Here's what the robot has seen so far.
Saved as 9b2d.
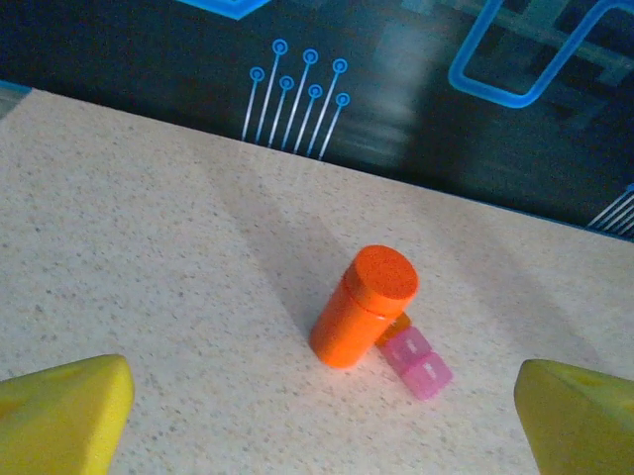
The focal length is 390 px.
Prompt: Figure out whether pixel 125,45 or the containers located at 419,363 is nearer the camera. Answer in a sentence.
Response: The containers located at 419,363 and pixel 125,45 differ in depth, and the closer of them is the containers located at 419,363.

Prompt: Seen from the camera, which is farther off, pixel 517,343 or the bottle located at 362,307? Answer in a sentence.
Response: In terms of distance to the camera, between pixel 517,343 and the bottle located at 362,307 the larger belongs to pixel 517,343.

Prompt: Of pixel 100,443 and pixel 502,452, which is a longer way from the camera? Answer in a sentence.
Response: Of the two, pixel 100,443 and pixel 502,452, the farther is pixel 502,452.

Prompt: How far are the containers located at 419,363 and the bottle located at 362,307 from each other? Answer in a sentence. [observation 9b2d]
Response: The distance separating the containers located at 419,363 and the bottle located at 362,307 is roughly 10.8 centimetres.

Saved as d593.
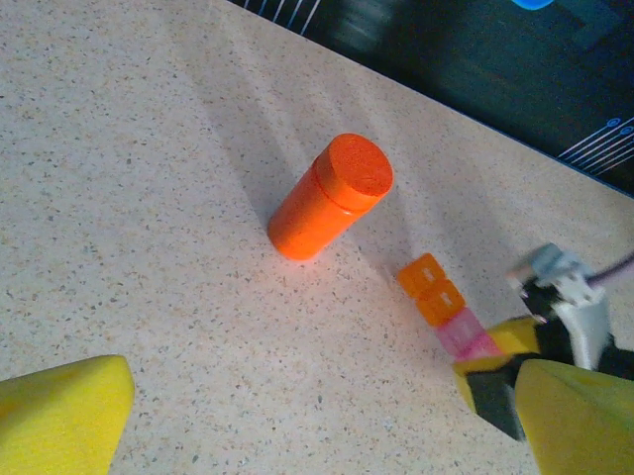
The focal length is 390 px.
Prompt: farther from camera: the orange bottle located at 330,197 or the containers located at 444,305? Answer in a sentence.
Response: Of the orange bottle located at 330,197 and the containers located at 444,305, the more distant from the viewpoint is the containers.

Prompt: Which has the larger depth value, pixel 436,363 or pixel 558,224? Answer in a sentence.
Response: As for pixel 436,363 and pixel 558,224, the farther away is pixel 558,224.

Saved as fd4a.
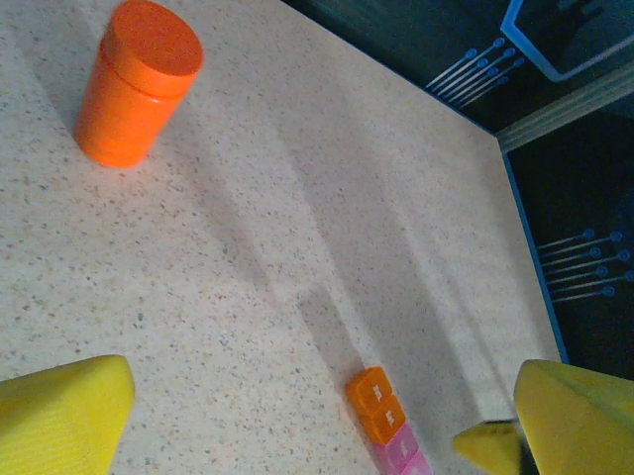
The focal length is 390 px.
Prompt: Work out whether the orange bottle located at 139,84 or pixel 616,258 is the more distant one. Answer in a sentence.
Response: Between the orange bottle located at 139,84 and pixel 616,258, the greater distance from the camera belongs to pixel 616,258.

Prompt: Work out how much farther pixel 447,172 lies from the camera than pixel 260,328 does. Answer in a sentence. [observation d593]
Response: Seen from the camera, pixel 447,172 lies further off than pixel 260,328 by about 19.6 centimetres.

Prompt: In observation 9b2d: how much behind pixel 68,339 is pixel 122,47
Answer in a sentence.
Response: The depth gap between pixel 68,339 and the farther pixel 122,47 is 15.7 centimetres.

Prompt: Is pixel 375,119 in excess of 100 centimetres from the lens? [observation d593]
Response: No

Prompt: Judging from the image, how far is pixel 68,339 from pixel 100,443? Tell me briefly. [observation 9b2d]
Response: The estimated distance from pixel 100,443 to pixel 68,339 is 24.6 centimetres.

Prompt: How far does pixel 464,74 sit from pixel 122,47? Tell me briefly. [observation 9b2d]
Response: distance from pixel 122,47 to pixel 464,74 is roughly 40.9 centimetres

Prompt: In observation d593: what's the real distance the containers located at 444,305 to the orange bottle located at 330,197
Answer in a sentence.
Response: Taking depth into account, the containers located at 444,305 and the orange bottle located at 330,197 are 15.3 centimetres apart.

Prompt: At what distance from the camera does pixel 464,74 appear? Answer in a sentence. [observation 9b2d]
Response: Seen from the camera, pixel 464,74 lies at a depth of 47.6 centimetres.

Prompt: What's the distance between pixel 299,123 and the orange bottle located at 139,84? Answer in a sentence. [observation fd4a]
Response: The direct distance between pixel 299,123 and the orange bottle located at 139,84 works out to 24.0 centimetres.

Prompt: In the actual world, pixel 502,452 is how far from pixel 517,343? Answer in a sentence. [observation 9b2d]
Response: The vector from pixel 502,452 to pixel 517,343 has a length of 13.0 centimetres.

